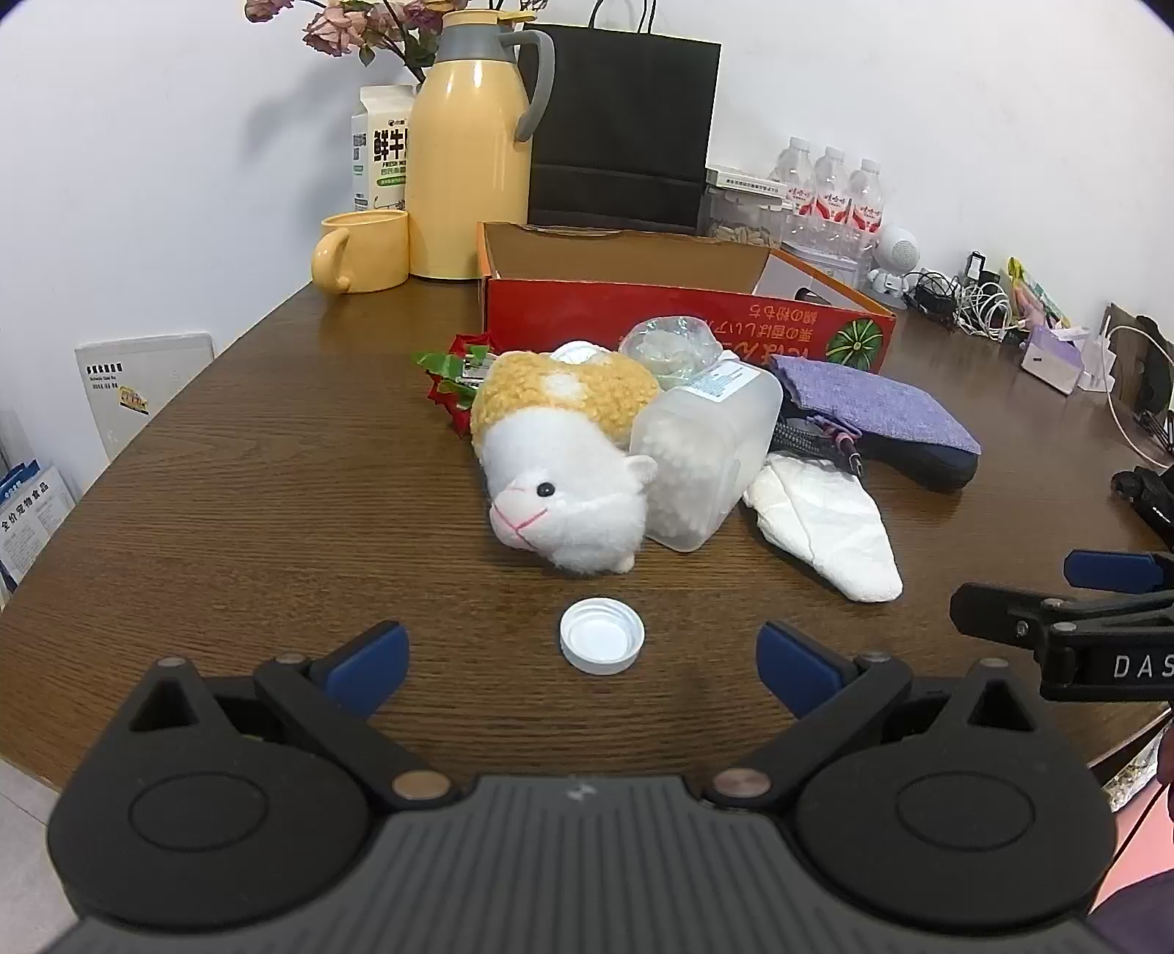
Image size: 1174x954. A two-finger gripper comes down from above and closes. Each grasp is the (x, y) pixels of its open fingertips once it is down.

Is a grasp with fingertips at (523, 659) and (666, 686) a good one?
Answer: No

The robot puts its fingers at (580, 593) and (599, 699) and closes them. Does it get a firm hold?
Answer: No

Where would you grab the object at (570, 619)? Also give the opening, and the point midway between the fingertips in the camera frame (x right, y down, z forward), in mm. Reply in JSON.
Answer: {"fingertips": [[532, 629], [669, 653]], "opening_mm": 51, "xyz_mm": [6, 55, 195]}

